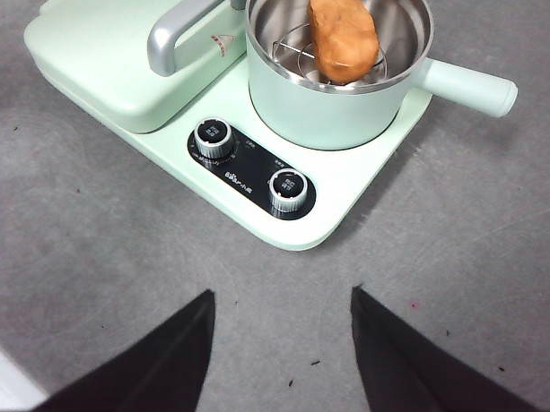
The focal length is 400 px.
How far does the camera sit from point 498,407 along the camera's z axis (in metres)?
0.065

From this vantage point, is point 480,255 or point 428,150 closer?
point 480,255

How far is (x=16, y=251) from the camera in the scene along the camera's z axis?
15.32 inches

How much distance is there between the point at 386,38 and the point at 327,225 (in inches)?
7.00

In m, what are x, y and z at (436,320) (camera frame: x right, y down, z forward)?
(0.149, 0.106, 0.372)

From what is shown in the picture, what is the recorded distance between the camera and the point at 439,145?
45.5 centimetres

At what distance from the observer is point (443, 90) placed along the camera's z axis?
1.145ft

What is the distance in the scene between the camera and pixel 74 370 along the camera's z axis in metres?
0.346

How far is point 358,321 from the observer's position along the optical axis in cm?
10.7

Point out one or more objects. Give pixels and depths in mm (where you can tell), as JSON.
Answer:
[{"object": "grey desk", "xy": [96, 252], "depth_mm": 391}, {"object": "wire rack", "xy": [294, 57]}, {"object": "potatoes", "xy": [344, 34], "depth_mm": 334}]

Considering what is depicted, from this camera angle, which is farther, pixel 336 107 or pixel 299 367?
pixel 299 367

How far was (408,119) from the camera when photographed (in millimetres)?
401

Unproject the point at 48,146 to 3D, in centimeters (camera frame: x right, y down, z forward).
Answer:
(-24.2, -6.4, 43.9)

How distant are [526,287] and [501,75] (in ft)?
0.884

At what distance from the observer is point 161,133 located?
0.382 m

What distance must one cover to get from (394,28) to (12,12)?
1.584 feet

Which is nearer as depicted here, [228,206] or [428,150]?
[228,206]

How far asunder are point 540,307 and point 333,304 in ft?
0.644
